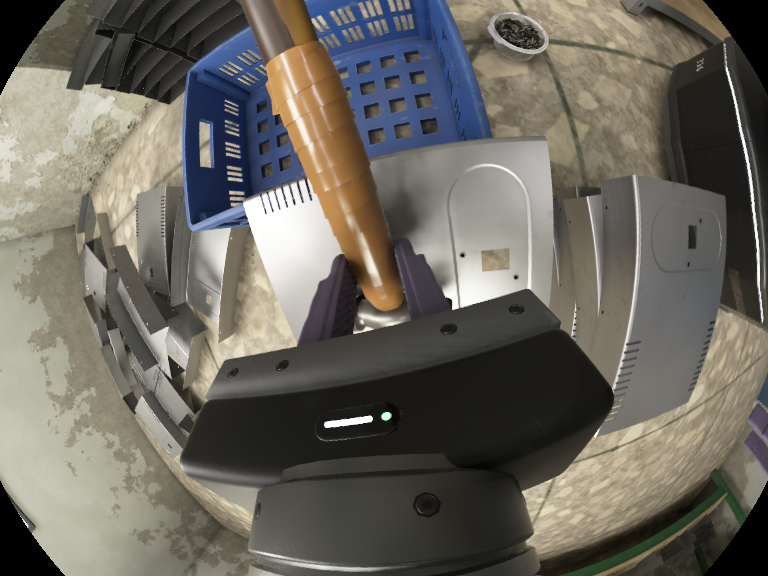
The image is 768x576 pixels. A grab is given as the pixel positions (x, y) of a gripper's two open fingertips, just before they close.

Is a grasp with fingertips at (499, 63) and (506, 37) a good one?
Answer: Yes

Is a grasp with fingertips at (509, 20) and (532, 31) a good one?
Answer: No

